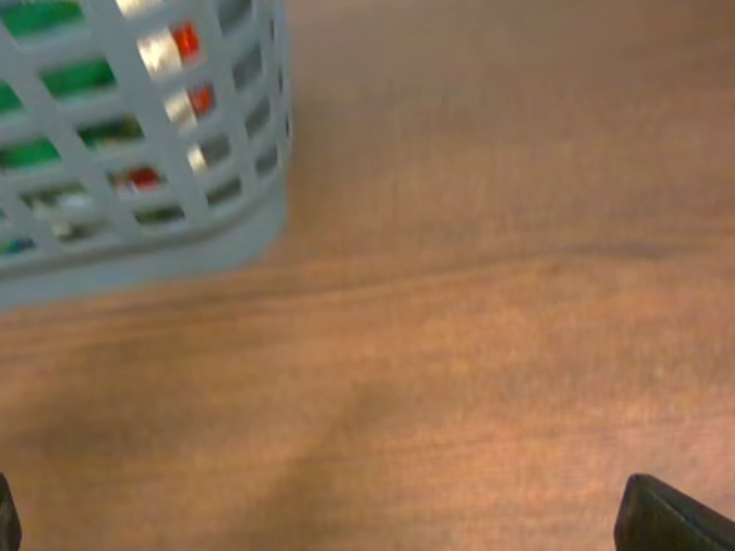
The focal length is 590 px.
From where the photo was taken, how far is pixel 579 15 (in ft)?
1.285

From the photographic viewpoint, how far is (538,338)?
245mm

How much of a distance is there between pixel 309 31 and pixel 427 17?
8.5cm

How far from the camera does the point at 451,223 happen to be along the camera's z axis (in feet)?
0.954

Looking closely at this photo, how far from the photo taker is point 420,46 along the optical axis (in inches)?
15.58

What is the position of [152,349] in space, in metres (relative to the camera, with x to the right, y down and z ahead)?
(-0.099, 0.034, 0.265)

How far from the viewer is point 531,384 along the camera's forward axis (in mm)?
232

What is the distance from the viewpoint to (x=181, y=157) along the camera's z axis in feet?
0.721

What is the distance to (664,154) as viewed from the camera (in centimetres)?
30.2

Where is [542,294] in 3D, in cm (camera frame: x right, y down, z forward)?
(7.4, 0.8, 25.8)

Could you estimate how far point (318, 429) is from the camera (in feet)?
0.755

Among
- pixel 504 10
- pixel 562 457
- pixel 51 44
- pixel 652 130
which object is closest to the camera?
pixel 51 44

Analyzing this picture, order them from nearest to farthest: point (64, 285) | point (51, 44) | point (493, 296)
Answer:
1. point (51, 44)
2. point (493, 296)
3. point (64, 285)

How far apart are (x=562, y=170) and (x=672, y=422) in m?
0.136

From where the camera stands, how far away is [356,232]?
0.296 m

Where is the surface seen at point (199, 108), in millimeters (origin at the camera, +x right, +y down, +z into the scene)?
(-63, -63, 219)

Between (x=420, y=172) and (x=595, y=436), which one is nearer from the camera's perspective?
(x=595, y=436)

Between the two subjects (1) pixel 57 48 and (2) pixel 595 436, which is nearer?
(1) pixel 57 48

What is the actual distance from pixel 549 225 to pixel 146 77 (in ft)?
0.610

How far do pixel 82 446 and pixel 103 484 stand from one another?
0.022 meters

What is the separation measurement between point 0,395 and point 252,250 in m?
0.135

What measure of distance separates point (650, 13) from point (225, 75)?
0.978 feet
